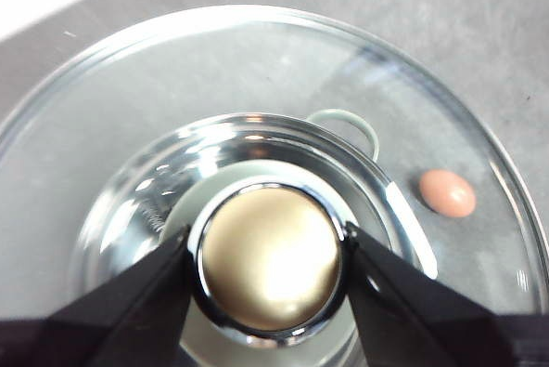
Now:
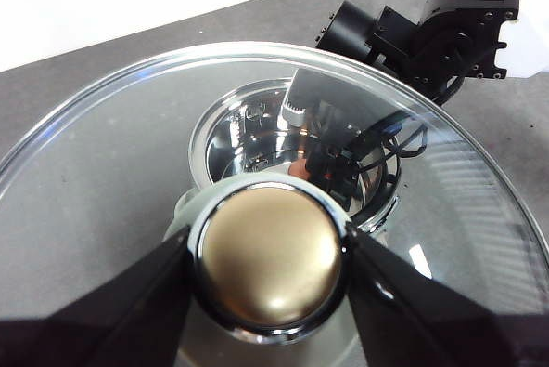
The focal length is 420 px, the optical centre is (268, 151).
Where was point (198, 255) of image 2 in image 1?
moved
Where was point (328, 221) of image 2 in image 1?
moved
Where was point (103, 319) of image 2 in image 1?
on the gripper
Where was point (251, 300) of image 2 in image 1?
moved
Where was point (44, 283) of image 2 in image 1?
out of view
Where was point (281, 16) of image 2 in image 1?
out of view
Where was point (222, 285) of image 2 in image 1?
moved
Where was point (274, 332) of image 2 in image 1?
moved
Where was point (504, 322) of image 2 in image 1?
on the gripper
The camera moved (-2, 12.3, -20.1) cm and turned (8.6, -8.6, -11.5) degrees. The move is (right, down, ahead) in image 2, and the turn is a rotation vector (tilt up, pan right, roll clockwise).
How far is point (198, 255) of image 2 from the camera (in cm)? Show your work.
In image 1: it moved, so can't triangulate
Estimated depth ≈ 10.8 cm
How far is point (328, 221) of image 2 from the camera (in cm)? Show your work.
In image 1: it moved, so can't triangulate
Estimated depth ≈ 11.2 cm
